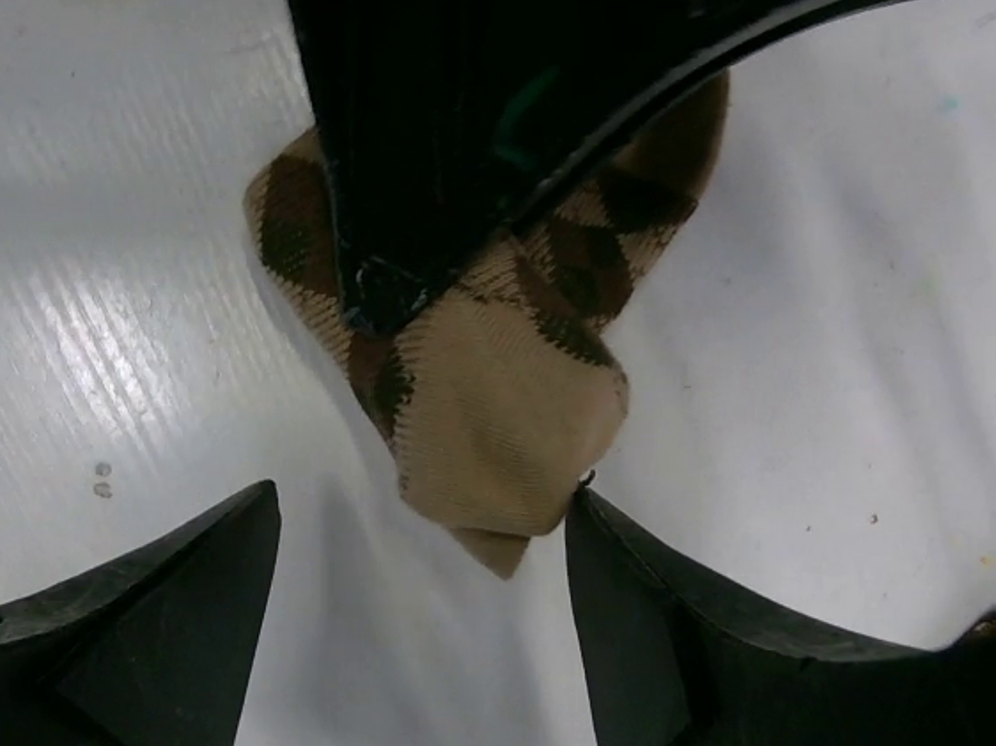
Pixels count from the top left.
What's the left-right separation from the fingertips to the brown argyle sock @ (497,394)? Tell me briefly.
Answer: About 1.5 centimetres to the right.
How far in front of the end effector tip, along its axis, is the brown argyle sock @ (497,394)? Tell me briefly.
Answer: 0.6 centimetres in the pointing direction.
